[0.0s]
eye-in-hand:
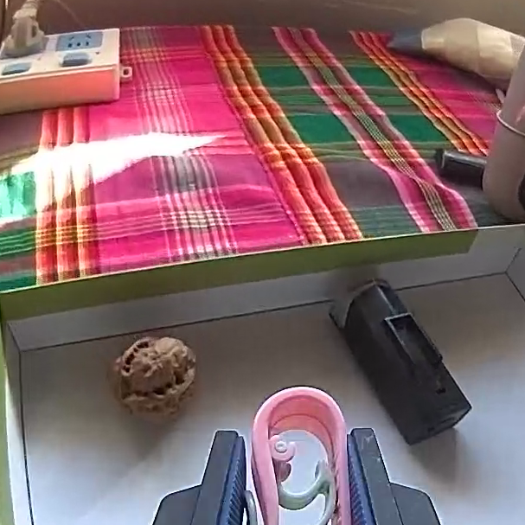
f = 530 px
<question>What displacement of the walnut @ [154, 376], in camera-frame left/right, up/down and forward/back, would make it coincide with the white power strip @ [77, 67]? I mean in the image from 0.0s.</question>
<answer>Left: 3.7 inches; up: 7.0 inches; forward: 5.2 inches</answer>
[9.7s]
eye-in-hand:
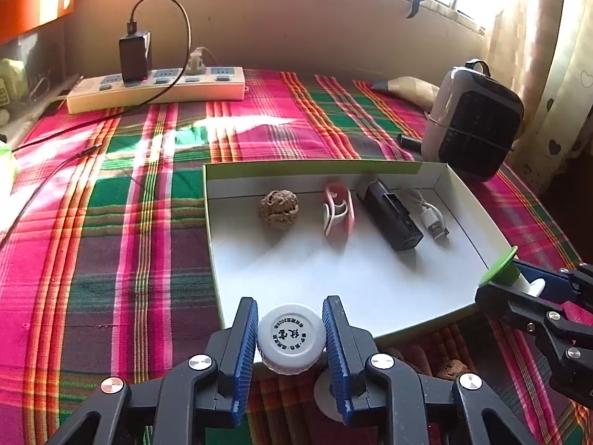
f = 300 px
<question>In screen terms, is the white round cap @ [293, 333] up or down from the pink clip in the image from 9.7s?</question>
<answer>Down</answer>
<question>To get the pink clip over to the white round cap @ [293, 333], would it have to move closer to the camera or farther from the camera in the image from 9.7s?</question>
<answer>Closer</answer>
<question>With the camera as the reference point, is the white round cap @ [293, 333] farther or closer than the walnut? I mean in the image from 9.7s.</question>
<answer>Closer</answer>
